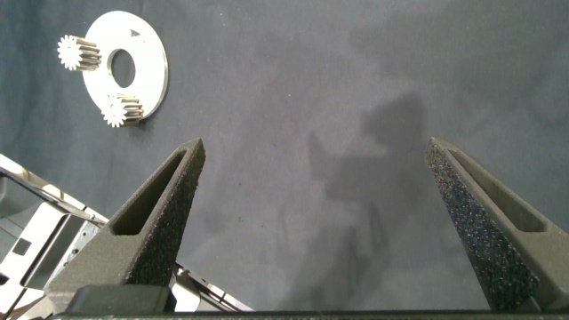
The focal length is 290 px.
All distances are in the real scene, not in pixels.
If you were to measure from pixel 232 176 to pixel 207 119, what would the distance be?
0.252 feet

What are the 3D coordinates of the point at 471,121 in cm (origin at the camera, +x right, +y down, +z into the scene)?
(17.0, -3.6, 26.7)

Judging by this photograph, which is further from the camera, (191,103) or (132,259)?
(191,103)

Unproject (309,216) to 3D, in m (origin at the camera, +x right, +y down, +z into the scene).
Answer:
(0.025, 0.065, 0.337)

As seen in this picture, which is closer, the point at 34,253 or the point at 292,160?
the point at 292,160

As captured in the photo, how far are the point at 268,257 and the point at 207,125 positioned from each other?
0.598 ft

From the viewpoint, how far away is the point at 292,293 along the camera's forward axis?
363mm

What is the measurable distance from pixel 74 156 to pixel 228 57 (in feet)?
1.011

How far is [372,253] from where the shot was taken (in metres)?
0.320

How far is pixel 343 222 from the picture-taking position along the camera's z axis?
1.065ft

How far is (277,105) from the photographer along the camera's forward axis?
1.064 feet

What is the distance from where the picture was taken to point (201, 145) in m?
0.122

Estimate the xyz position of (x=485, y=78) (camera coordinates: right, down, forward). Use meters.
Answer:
(0.177, -0.073, 0.257)

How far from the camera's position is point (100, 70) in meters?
0.383

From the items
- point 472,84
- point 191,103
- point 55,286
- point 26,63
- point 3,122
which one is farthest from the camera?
point 3,122

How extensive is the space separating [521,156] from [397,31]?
0.160 m

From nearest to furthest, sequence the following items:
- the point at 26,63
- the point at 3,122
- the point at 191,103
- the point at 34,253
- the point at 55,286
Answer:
1. the point at 55,286
2. the point at 191,103
3. the point at 26,63
4. the point at 3,122
5. the point at 34,253

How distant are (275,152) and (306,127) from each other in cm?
4.8

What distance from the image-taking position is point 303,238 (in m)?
0.344

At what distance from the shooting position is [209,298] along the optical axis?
0.474 m

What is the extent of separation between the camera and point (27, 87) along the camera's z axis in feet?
1.484

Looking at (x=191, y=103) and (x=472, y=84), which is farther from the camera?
(x=191, y=103)

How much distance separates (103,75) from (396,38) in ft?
1.206
